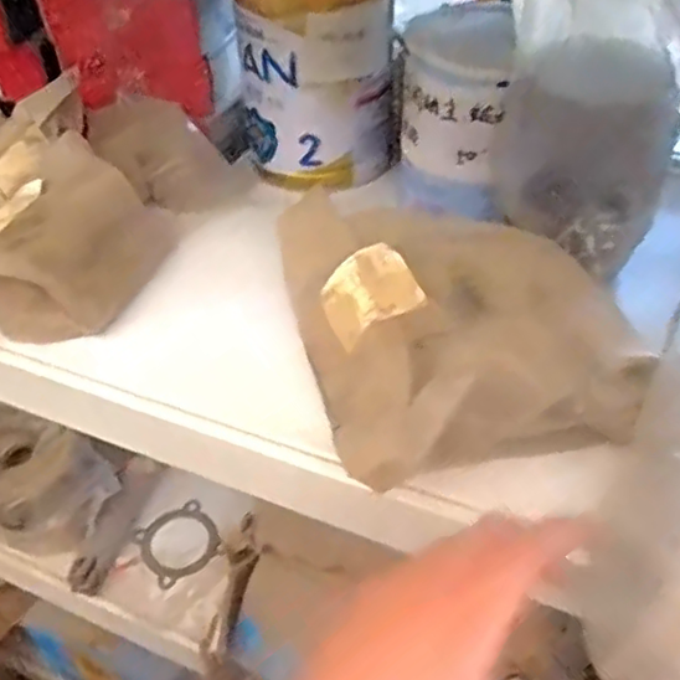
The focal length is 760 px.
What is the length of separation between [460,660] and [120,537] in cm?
59.0

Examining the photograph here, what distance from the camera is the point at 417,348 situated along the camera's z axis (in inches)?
15.49

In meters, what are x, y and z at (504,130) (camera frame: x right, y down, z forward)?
(0.108, -0.138, 0.498)

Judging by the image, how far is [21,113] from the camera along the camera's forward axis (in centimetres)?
56.7

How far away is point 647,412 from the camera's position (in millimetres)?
364

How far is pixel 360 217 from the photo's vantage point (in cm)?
46.7

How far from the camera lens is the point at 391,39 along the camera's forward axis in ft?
1.832

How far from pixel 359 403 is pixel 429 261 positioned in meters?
0.094

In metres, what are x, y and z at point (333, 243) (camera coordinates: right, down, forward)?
(-0.004, -0.059, 0.466)

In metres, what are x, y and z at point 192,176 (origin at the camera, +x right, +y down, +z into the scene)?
(-0.120, -0.133, 0.610)

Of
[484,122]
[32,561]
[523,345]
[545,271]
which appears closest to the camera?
[523,345]

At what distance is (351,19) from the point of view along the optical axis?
0.538 m

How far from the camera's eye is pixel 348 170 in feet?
2.032

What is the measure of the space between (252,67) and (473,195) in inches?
7.90

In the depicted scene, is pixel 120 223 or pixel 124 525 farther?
pixel 124 525

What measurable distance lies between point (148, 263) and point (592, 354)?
1.056 feet

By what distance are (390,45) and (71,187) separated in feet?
0.835

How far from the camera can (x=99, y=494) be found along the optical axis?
775 mm

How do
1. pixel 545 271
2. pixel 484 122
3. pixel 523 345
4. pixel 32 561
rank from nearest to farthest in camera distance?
pixel 523 345, pixel 545 271, pixel 484 122, pixel 32 561

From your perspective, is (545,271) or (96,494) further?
(96,494)

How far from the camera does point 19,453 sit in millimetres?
810

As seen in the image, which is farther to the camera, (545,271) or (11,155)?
(11,155)

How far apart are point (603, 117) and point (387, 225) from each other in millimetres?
145
